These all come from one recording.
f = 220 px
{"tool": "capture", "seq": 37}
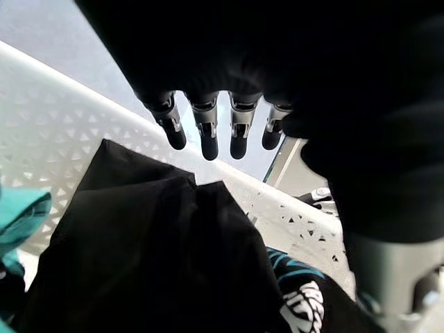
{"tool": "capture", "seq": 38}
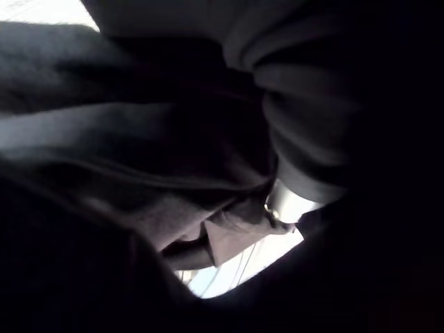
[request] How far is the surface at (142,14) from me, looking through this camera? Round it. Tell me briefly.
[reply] Around 3 inches.
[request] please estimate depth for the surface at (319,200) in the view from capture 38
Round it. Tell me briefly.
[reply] Close to 3 inches.
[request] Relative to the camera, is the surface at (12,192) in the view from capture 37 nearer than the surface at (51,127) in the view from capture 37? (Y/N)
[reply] Y
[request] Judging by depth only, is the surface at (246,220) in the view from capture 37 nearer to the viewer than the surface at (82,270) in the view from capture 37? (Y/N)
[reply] N
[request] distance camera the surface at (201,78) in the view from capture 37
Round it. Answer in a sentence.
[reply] The surface at (201,78) in the view from capture 37 sits about 3 inches away.
